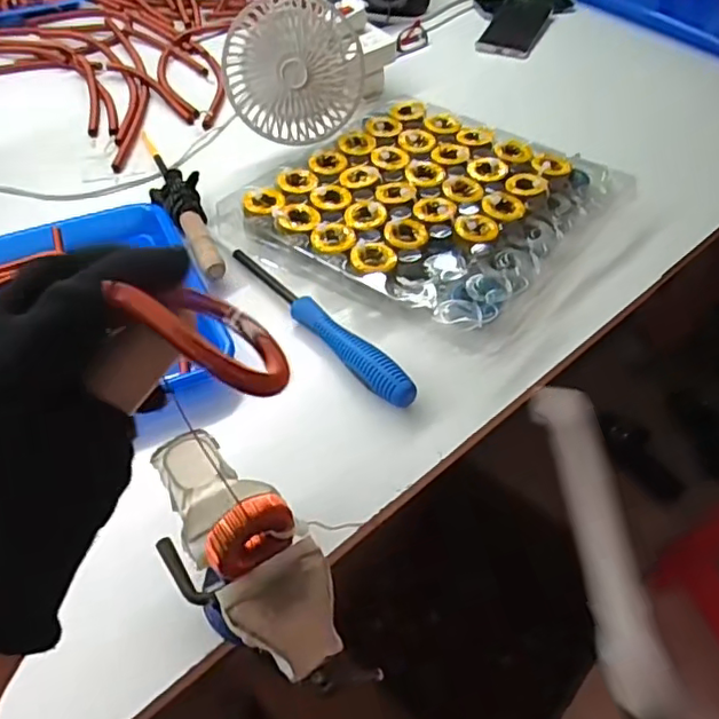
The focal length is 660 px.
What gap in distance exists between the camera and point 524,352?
1.770 ft

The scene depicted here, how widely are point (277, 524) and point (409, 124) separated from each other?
53.5 centimetres

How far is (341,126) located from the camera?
2.373 feet

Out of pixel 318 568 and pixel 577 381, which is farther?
pixel 577 381

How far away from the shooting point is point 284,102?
715 mm

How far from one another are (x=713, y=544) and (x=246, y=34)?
977 millimetres

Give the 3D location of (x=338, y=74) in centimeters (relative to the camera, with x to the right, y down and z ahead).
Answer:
(-2.3, -30.3, 70.3)

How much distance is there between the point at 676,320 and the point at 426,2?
71.3 cm

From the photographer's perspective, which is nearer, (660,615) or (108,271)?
(108,271)

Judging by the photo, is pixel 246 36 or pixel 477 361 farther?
pixel 246 36

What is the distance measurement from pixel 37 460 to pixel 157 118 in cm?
68.5

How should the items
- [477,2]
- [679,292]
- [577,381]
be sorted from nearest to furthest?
[477,2], [679,292], [577,381]

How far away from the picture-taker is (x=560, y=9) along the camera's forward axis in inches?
39.69

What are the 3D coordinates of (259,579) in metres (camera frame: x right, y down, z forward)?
(-0.048, 0.106, 0.317)

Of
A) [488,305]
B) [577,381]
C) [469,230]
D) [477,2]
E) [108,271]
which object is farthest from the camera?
[577,381]

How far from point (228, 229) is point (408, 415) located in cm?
26.4

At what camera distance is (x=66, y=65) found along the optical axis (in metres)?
0.90

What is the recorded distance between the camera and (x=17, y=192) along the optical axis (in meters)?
0.71

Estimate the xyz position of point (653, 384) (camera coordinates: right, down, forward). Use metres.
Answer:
(0.586, 0.049, 1.318)

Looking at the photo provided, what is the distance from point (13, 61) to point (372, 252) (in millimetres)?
671

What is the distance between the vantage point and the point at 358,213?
2.005ft

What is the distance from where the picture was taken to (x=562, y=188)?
653mm

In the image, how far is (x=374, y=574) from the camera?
2.996ft
